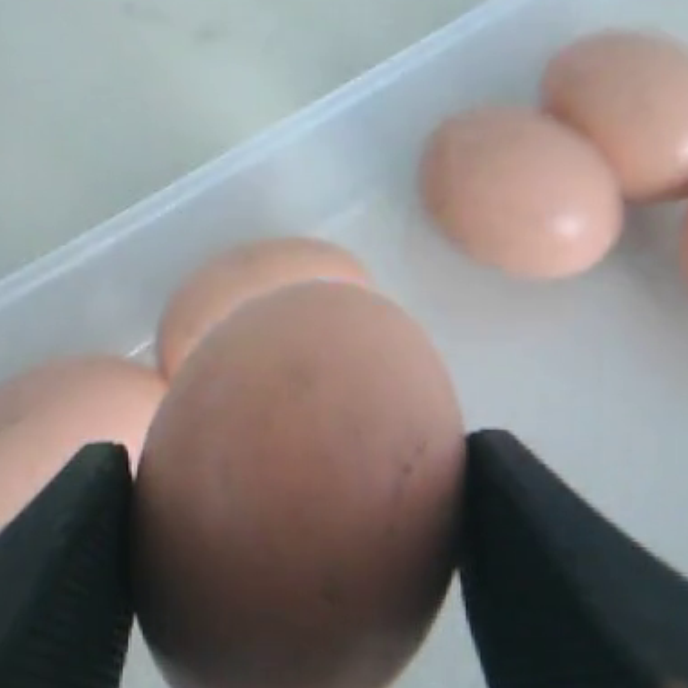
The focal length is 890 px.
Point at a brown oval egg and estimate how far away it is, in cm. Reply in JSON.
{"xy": [298, 475], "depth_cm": 9.4}
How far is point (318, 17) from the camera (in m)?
0.309
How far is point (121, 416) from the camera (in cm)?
20.8
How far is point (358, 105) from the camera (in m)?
0.294
